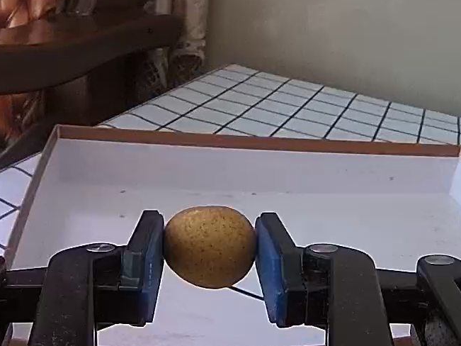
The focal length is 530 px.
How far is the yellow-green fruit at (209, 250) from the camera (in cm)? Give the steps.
Actual span ≈ 2.1 cm
Edge pixels: (209, 206), (209, 288)
Apparent span = 288 − 206 = 82 px
Depth = focal length × actual span / apparent span = 530 × 2.1 / 82 = 13.6 cm
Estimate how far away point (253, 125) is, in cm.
54.0
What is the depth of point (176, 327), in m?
0.251
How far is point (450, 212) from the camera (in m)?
0.386
